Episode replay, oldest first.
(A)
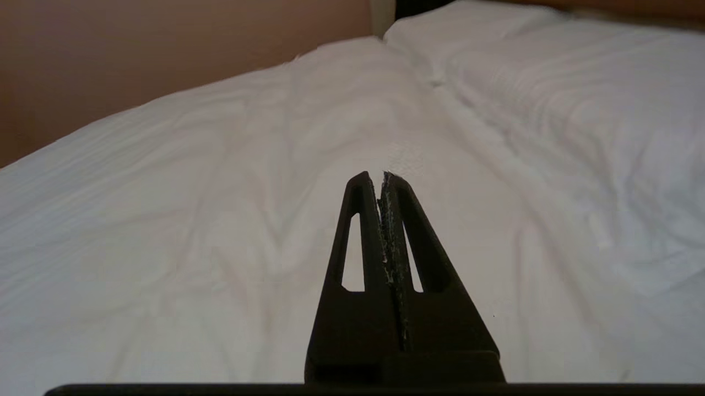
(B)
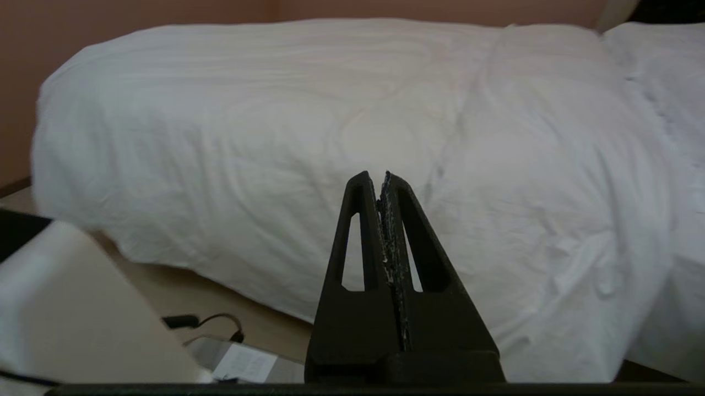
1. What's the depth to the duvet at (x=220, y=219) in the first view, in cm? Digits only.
64.8
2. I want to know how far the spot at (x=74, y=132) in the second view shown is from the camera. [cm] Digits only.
94.9
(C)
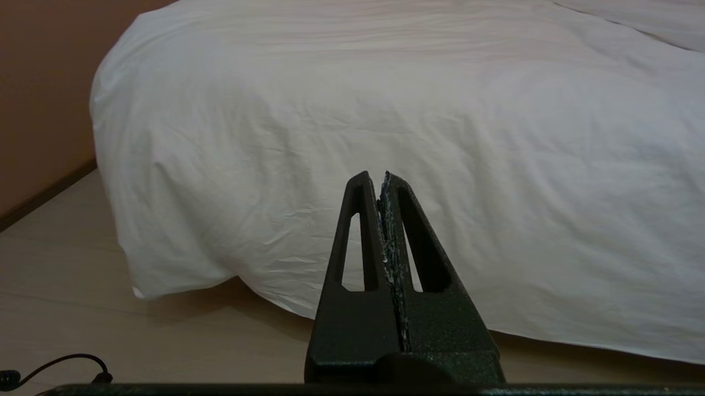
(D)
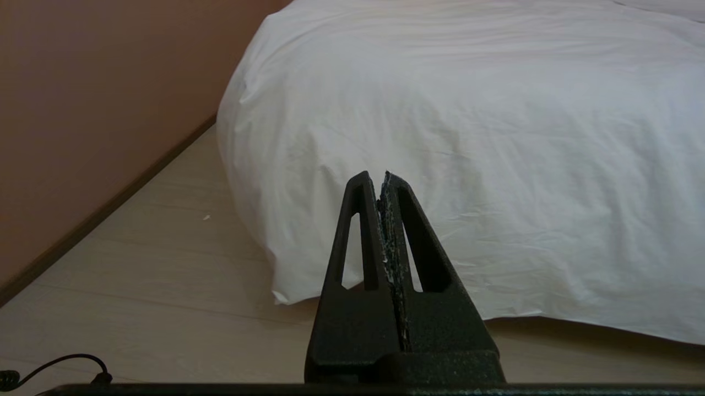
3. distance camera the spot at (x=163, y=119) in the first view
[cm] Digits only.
130.2
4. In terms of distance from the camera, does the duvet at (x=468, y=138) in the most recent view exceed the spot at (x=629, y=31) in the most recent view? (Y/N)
N
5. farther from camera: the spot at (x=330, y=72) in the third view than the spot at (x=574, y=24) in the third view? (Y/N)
N
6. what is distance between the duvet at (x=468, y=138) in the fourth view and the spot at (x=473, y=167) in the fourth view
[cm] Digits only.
4.8
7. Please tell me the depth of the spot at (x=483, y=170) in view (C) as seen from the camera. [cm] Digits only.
55.3
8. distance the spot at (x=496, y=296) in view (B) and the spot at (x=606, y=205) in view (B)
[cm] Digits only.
20.2
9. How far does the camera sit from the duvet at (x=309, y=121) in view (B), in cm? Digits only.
75.9
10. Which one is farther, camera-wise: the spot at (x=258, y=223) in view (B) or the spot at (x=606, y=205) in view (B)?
spot at (x=258, y=223) in view (B)
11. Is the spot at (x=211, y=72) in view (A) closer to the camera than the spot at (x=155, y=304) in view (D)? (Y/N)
N
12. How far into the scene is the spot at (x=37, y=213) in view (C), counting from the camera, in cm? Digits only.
119.5
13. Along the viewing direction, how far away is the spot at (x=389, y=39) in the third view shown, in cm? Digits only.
78.6
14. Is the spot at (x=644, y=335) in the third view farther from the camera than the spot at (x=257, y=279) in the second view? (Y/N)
N
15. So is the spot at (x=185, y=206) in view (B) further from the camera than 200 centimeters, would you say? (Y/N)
N
